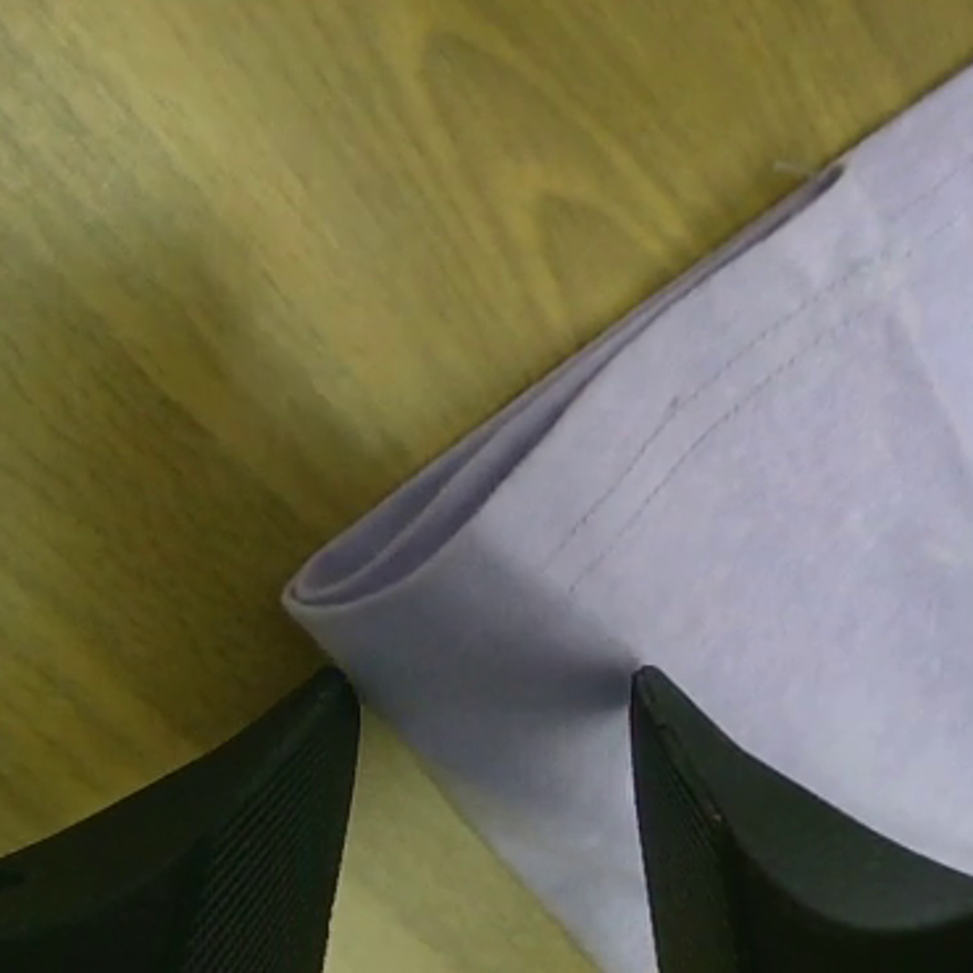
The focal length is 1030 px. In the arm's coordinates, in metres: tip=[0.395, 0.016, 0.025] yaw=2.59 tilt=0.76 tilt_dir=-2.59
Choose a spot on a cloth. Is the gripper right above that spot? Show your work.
Cloth: at (963, 485)
Going straight down, the gripper lands at: (472, 682)
Gap right in the picture ≈ 0.097 m
Gap up in the picture ≈ 0.024 m
Picture right, in the arm's axes = (cos(yaw), sin(yaw)) = (cos(2.59), sin(2.59)) = (-0.852, 0.524)
Picture up, in the arm's axes = (-sin(yaw), cos(yaw)) = (-0.524, -0.852)
Move = gap right × picture right + gap up × picture up = 0.097 × (-0.852, 0.524) + 0.024 × (-0.524, -0.852) = (-0.095, 0.030) m
Goal = tip + move = (0.395, 0.016) + (-0.095, 0.030) = (0.300, 0.046) m
Distance to move = √((-0.095)² + 0.030²) = 0.100 m
Lined up (within 0.02 m)? 0.100 ≥ 0.02, so no
